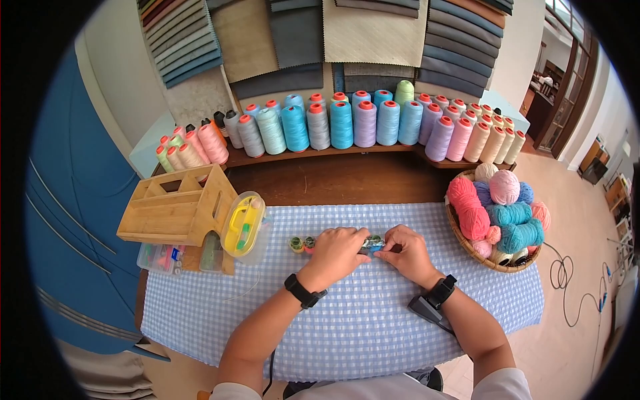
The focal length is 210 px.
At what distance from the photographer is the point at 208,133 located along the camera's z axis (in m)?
0.394

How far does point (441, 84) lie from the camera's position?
0.401 meters

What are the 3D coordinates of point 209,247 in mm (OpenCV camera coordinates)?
(-286, 89, 401)

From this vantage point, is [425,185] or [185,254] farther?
[425,185]

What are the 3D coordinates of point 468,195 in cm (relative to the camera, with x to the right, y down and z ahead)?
(27.0, -2.8, 34.8)

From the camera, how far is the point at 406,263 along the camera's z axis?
0.349m

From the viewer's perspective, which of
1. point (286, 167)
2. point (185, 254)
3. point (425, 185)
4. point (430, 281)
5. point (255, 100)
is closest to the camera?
point (430, 281)

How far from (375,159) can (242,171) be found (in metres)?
0.408

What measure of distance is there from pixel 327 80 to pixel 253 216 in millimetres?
370

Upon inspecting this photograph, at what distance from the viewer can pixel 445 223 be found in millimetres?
446

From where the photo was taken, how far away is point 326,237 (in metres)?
0.357

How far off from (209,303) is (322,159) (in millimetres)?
490

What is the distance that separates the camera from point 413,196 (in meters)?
0.501

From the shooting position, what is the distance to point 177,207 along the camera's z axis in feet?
1.125

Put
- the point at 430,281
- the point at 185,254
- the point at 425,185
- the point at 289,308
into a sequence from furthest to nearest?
the point at 425,185
the point at 185,254
the point at 430,281
the point at 289,308

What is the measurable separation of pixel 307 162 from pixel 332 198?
0.495 feet

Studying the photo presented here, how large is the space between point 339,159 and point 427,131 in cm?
26.3

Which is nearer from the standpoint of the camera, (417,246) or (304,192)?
(417,246)

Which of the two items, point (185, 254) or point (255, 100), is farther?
point (255, 100)

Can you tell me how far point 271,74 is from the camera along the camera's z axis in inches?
16.06

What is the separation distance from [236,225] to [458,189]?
18.40 inches

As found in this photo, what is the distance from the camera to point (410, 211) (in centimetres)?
46.8

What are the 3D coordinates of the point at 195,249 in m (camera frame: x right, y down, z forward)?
(-0.357, 0.103, 0.430)
